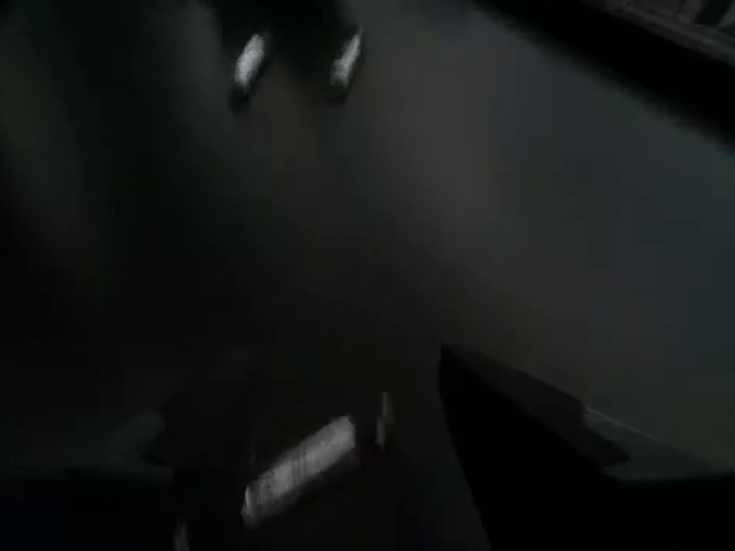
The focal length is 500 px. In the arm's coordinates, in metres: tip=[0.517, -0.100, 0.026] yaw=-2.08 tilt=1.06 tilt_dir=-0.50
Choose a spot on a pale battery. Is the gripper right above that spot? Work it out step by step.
Pale battery: pixel (299, 466)
Spot straight below the gripper: (340, 419)
Error right in the picture ≈ -0.011 m
Error up in the picture ≈ -0.013 m
Picture right, in the arm's axes = (cos(yaw), sin(yaw)) = (cos(-2.08), sin(-2.08)) = (-0.487, -0.873)
Picture up, in the arm's axes = (-sin(yaw), cos(yaw)) = (0.873, -0.487)
Move = error right × picture right + error up × picture up = -0.011 × (-0.487, -0.873) + (-0.013) × (0.873, -0.487) = (-0.006, 0.016) m
New position = tip + move = (0.517, -0.100) + (-0.006, 0.016) = (0.511, -0.084) m
Distance to move = √((-0.006)² + 0.016²) = 0.017 m
Lined up (within 0.02 m)? 0.017 < 0.02, so yes
